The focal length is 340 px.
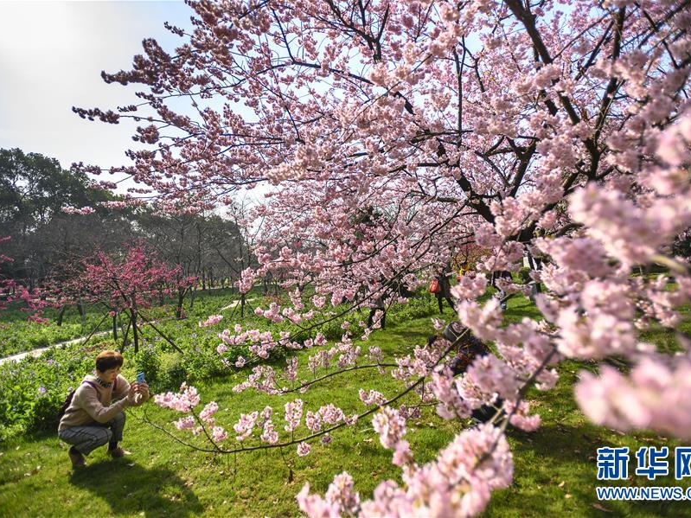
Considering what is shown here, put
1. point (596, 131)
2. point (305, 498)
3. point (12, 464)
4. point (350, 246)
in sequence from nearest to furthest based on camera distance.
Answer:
point (305, 498) < point (596, 131) < point (12, 464) < point (350, 246)

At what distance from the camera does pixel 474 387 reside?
7.26ft

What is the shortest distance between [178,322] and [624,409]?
18.2 m

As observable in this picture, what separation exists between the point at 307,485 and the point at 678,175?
1.71m

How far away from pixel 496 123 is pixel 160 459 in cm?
591

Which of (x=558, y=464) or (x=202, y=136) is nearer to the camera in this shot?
(x=558, y=464)

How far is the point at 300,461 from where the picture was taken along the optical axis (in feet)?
14.2

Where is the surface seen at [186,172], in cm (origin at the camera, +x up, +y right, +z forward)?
(146, -268, 579)

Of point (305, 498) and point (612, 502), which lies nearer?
point (305, 498)

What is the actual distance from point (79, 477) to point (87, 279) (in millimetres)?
11329

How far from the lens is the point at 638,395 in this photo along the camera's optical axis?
2.37ft

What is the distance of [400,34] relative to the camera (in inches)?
210

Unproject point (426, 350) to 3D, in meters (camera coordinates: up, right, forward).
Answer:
(-1.18, 1.05, 4.46)

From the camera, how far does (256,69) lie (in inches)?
196

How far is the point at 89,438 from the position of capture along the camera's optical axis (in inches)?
176

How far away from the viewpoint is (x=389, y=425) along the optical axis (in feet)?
5.80

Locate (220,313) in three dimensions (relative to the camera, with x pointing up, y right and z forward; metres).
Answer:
(-3.00, -6.87, 18.97)

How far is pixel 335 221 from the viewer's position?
5710 mm

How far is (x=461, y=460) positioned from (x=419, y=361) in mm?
2528

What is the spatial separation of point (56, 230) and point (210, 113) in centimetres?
2543

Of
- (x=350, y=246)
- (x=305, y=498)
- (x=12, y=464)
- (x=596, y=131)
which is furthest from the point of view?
(x=350, y=246)

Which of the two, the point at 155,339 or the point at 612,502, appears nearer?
the point at 612,502

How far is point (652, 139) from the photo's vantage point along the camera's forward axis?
1925 millimetres
